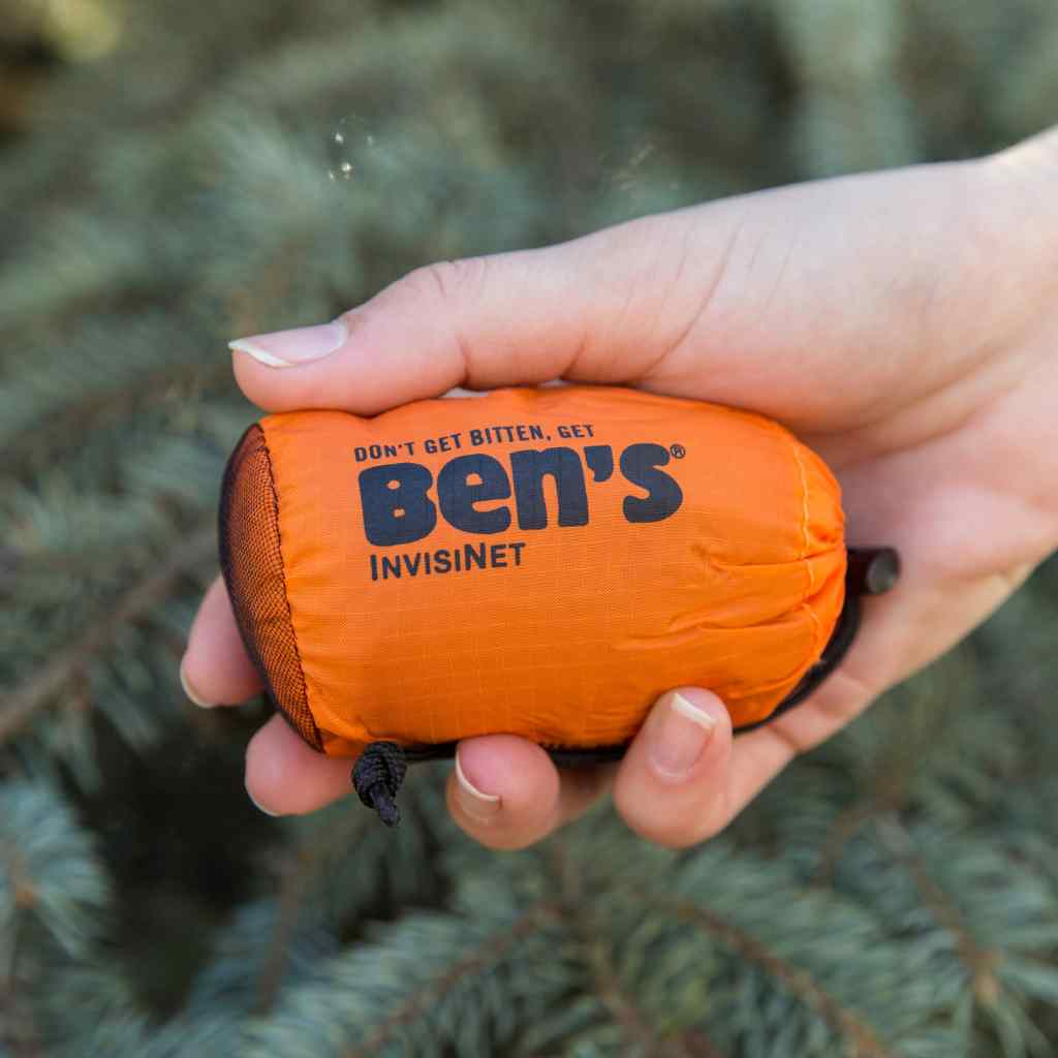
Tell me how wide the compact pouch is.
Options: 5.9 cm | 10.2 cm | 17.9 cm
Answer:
5.9 cm
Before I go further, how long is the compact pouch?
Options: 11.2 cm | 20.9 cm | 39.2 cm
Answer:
11.2 cm
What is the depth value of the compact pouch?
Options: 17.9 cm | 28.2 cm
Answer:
28.2 cm
